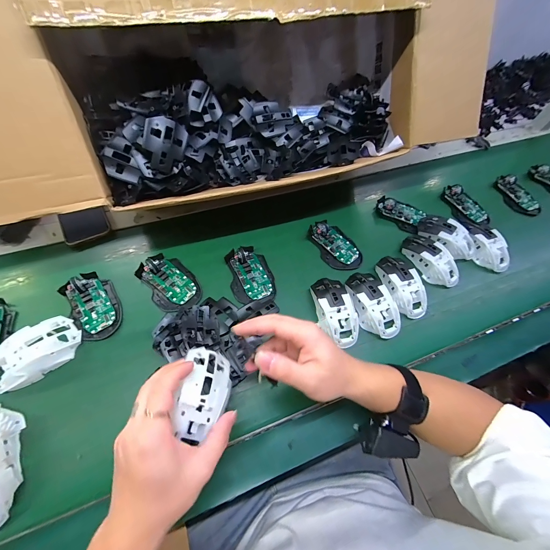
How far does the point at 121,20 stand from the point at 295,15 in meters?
0.20

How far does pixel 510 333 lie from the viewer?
44.4cm

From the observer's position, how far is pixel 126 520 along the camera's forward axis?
21.5 centimetres

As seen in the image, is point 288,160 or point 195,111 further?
point 288,160

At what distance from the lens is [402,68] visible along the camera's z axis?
0.44m

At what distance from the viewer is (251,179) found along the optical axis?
0.42m

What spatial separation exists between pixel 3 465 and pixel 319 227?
53.1cm

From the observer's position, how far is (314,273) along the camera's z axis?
1.619ft

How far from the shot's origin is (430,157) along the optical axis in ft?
2.26

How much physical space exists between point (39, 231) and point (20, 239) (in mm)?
29

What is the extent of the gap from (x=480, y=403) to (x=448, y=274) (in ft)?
0.72

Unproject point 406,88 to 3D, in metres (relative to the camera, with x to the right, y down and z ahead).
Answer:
(0.218, -0.309, 0.440)

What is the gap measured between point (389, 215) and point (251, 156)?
308mm

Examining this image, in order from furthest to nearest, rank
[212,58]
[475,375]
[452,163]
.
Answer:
[452,163]
[212,58]
[475,375]

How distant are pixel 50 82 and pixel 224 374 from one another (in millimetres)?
384

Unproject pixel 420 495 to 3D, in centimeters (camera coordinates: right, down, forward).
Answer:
(30.8, 46.7, 56.3)

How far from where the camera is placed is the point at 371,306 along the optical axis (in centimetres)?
41.9

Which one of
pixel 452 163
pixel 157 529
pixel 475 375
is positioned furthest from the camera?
pixel 452 163

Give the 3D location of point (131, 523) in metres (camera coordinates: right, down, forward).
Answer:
(-0.116, 0.201, 0.215)

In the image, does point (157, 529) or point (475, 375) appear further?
point (475, 375)

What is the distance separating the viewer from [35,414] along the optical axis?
1.133ft

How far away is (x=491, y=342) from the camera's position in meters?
0.44

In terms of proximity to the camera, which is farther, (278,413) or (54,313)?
(54,313)
